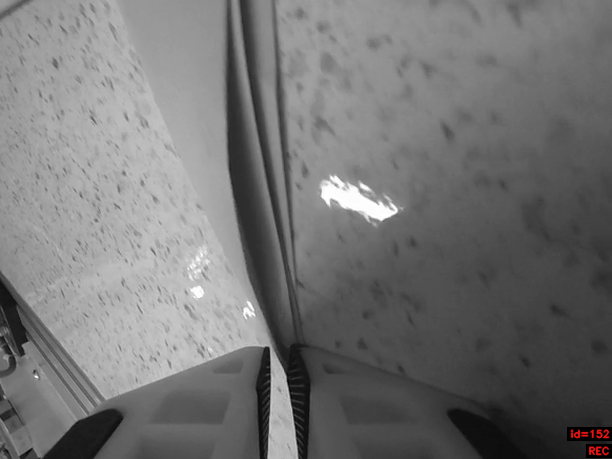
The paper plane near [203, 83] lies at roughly 82 mm from the camera.
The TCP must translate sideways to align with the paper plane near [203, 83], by 16 mm left.
